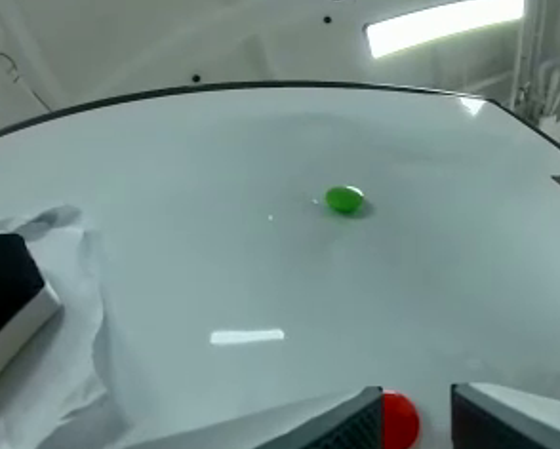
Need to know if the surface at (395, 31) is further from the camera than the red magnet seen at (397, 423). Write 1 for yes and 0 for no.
1
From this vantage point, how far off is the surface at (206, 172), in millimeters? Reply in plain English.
The surface at (206, 172) is at a depth of 262 millimeters.
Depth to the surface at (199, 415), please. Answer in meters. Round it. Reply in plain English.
Seen from the camera, the surface at (199, 415) lies at a depth of 0.13 meters.
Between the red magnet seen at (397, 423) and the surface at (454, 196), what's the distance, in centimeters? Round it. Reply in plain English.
The red magnet seen at (397, 423) and the surface at (454, 196) are 21 centimeters apart.
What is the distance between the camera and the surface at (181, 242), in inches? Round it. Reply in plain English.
The distance from the camera to the surface at (181, 242) is 8 inches.
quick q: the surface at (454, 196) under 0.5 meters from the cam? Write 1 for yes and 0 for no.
1
